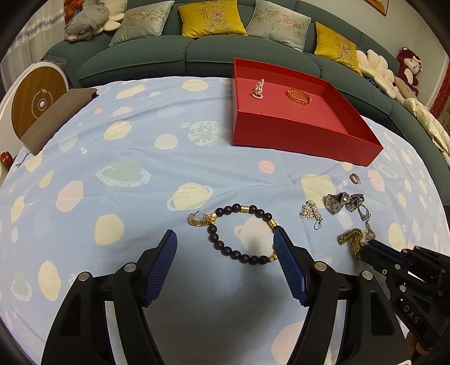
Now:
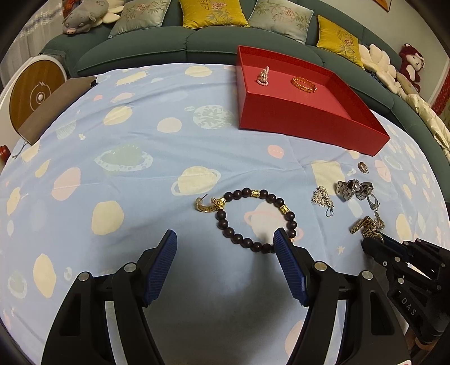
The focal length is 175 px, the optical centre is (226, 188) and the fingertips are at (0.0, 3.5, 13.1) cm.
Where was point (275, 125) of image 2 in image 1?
[267, 141]
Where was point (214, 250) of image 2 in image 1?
[206, 261]
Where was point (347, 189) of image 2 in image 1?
[336, 202]
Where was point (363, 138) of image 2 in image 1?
[356, 149]
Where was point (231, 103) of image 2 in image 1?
[225, 119]
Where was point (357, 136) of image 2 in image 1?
[350, 147]
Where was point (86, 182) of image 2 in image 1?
[89, 195]
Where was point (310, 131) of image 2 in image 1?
[302, 145]
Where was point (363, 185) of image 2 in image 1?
[353, 197]
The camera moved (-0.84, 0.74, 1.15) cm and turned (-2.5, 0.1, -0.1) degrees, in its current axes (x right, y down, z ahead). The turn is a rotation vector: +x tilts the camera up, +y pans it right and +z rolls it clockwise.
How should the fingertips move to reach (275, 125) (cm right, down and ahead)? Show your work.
Match in image 1: (267, 141)
Lens distortion: small
With the camera's turn undone = (267, 141) rotated by (2.5, -0.1, 0.1) degrees = (267, 133)
Shift in x = 267 - 275 = -8 px, too small to triangulate
Estimated depth: about 18.6 cm
Right of the camera: about 5.7 cm
Down from the camera: about -7.2 cm
Offset = (right, down, depth) - fingertips = (5.7, -7.2, 18.6) - (0.0, 3.5, 13.1) = (5.7, -10.7, 5.5) cm
Would closing now pinch that exact spot? no
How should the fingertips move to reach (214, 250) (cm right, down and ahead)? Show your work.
Match in image 1: (206, 261)
Lens distortion: small
With the camera's turn undone = (206, 261) rotated by (2.5, -0.1, 0.1) degrees = (206, 252)
Shift in x = 206 - 214 = -8 px, too small to triangulate
Estimated depth: about 12.3 cm
Right of the camera: about -0.8 cm
Down from the camera: about 4.6 cm
Offset = (right, down, depth) - fingertips = (-0.8, 4.6, 12.3) - (0.0, 3.5, 13.1) = (-0.8, 1.1, -0.8) cm
Would closing now pinch that exact spot? yes
